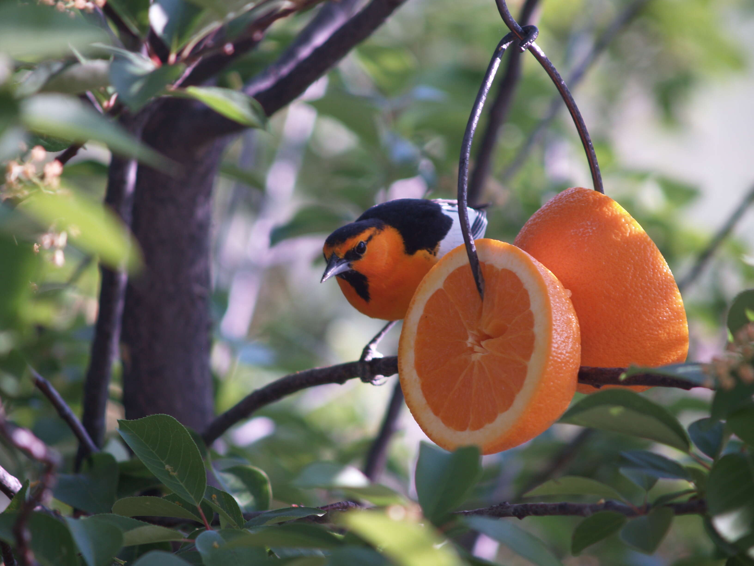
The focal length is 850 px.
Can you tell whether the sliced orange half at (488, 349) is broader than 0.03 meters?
yes
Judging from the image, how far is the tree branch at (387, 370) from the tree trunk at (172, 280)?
About 0.140 meters, straight-line.
